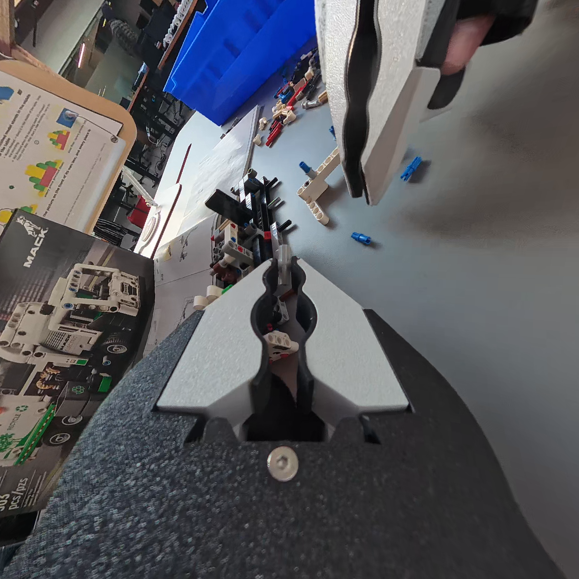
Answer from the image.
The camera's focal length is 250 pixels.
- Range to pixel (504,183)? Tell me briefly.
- It's 12.7 centimeters away.
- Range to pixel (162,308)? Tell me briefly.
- It's 36.7 centimeters away.
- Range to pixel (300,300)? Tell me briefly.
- It's 10.9 centimeters away.
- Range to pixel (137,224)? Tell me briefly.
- It's 365.7 centimeters away.
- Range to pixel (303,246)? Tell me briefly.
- It's 21.2 centimeters away.
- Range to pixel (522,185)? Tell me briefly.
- It's 12.1 centimeters away.
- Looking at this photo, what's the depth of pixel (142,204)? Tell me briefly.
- About 361.4 centimeters from the camera.
